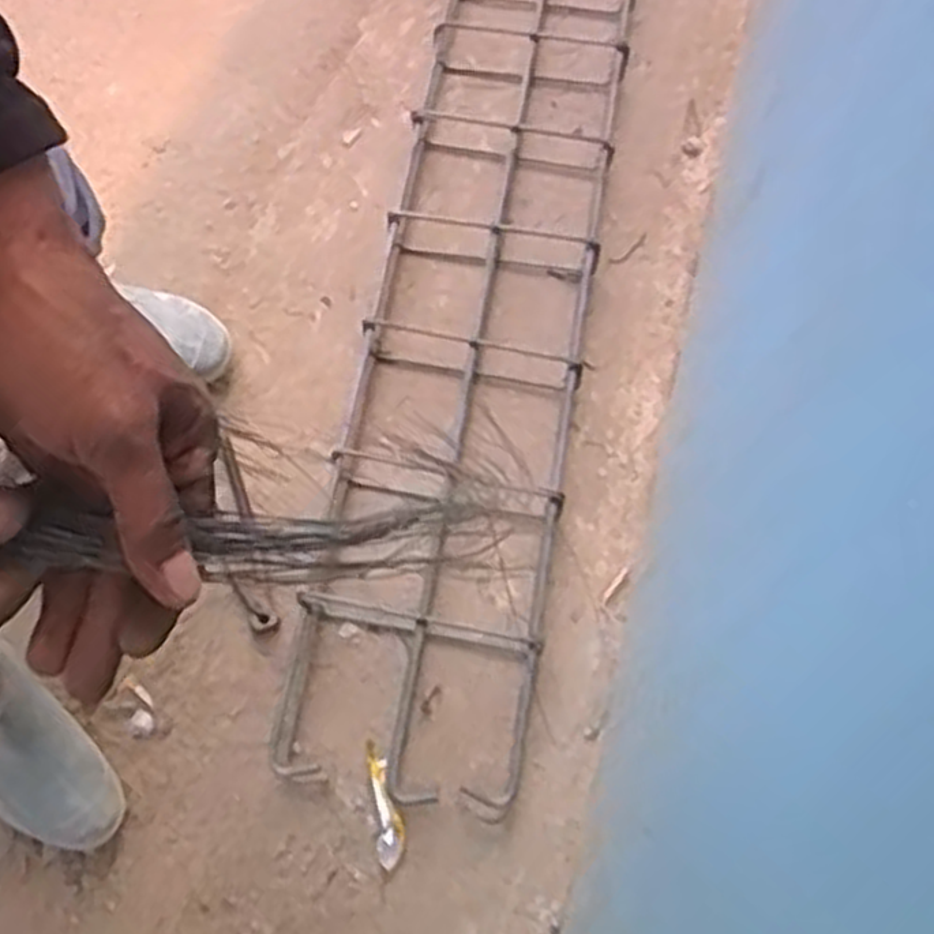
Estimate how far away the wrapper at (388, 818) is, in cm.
100.5
